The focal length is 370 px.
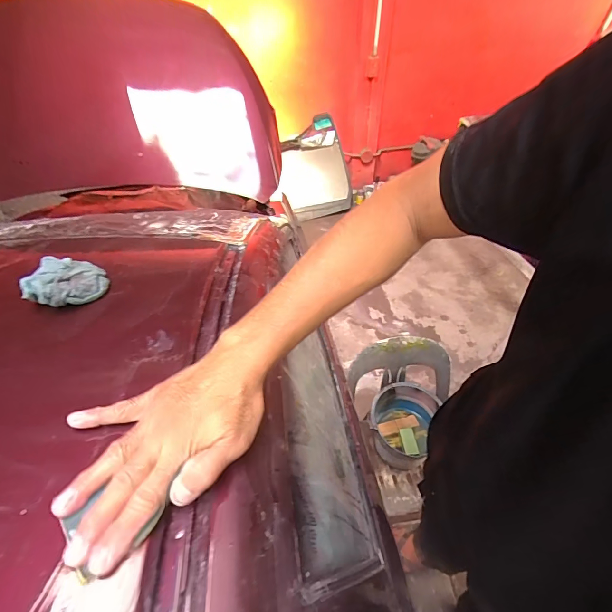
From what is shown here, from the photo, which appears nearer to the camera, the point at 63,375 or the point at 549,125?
the point at 549,125

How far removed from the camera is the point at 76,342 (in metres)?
0.434

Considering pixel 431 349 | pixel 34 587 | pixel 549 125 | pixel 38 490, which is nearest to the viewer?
pixel 549 125

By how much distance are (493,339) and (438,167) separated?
2206 mm

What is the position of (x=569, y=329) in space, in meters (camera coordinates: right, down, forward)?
(0.167, 0.015, 0.234)

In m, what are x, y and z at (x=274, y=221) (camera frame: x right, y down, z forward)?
(-0.091, -0.248, 1.080)

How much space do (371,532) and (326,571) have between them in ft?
0.936

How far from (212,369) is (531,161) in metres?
0.303

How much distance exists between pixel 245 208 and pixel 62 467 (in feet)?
5.218

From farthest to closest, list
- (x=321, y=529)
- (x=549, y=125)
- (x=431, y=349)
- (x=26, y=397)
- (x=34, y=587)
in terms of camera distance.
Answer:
(x=431, y=349), (x=321, y=529), (x=26, y=397), (x=34, y=587), (x=549, y=125)

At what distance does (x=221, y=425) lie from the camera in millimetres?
318

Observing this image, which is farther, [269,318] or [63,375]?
[63,375]

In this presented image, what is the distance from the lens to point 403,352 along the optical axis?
1.326 metres

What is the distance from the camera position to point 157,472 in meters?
0.304

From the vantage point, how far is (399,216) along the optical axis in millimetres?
361

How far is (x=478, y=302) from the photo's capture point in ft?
8.198

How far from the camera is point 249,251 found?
0.648 meters

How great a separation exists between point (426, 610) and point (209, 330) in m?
1.163

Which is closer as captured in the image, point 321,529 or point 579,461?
point 579,461

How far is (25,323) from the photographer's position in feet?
1.470

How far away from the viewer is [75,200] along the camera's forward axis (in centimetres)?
211.6

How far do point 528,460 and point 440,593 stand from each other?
1.129 meters

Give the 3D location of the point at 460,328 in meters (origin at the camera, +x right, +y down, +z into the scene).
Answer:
(0.991, 0.145, 2.376)
